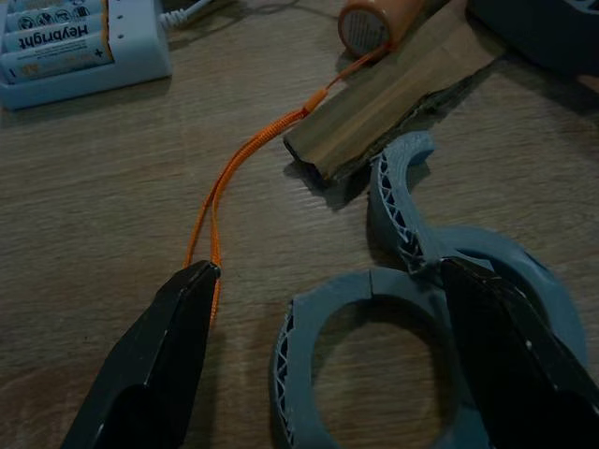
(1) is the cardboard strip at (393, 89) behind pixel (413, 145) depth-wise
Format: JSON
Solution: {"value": true}
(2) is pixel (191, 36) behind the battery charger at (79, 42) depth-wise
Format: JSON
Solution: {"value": true}
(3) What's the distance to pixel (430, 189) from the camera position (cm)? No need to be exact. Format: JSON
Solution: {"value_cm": 16}
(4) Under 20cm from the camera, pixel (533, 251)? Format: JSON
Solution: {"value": true}
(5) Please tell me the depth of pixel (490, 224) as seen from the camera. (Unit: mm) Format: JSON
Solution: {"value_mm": 145}
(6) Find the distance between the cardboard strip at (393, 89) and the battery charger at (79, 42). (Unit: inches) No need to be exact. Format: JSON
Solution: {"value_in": 6}
